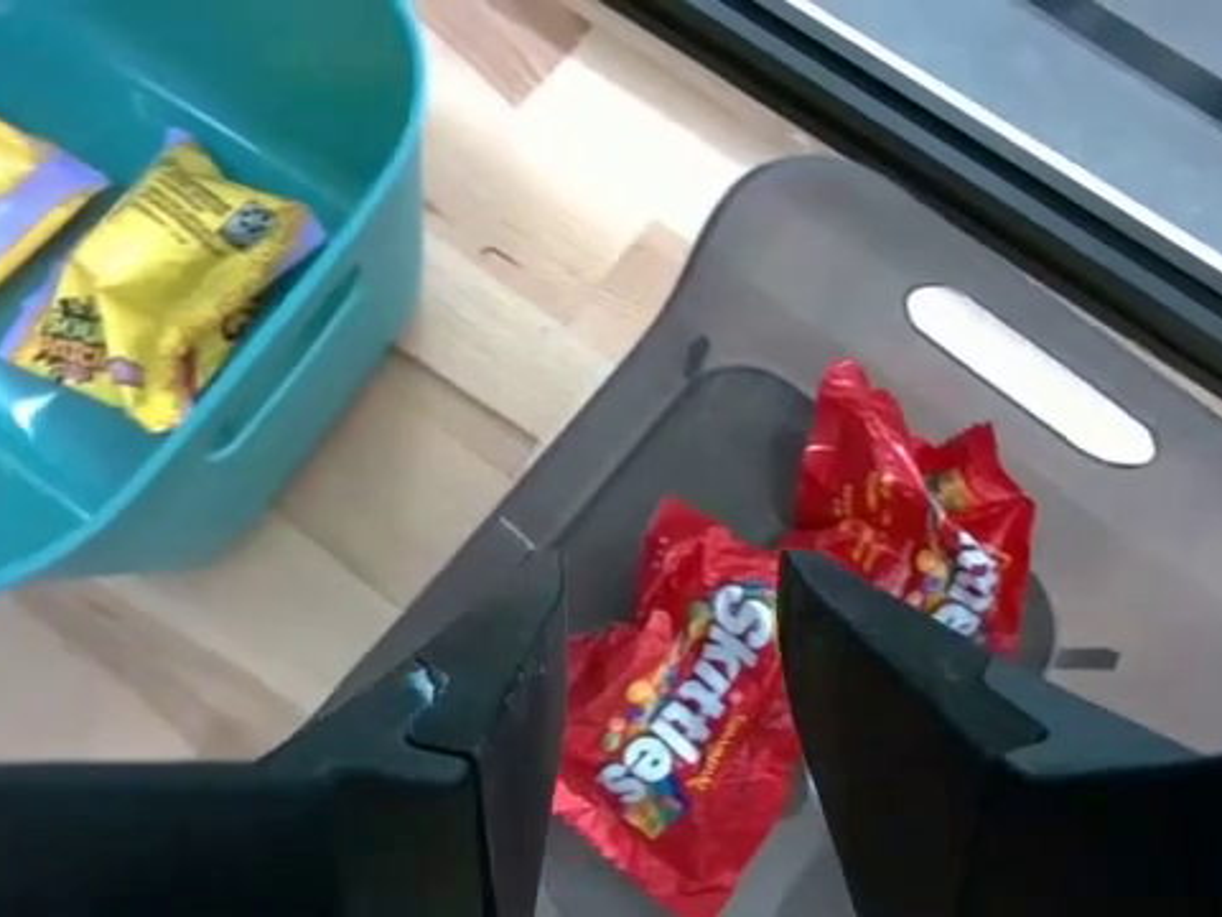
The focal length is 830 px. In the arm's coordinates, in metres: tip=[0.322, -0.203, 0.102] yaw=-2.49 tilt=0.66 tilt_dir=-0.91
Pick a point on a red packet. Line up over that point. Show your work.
Red packet: pixel (683, 699)
Where the gripper would land: (659, 646)
Gap right in the image ≈ 0.005 m
Gap up in the image ≈ -0.013 m
Image right, in the arm's axes = (cos(yaw), sin(yaw)) = (cos(-2.49), sin(-2.49)) = (-0.795, -0.606)
Image up, in the arm's axes = (-sin(yaw), cos(yaw)) = (0.606, -0.795)
Move = gap right × image right + gap up × image up = 0.005 × (-0.795, -0.606) + (-0.013) × (0.606, -0.795) = (-0.012, 0.007) m
Goal = tip + move = (0.322, -0.203) + (-0.012, 0.007) = (0.310, -0.196) m
Distance to move = √((-0.012)² + 0.007²) = 0.014 m
Lined up already (within 0.02 m)? 0.014 < 0.02, so yes
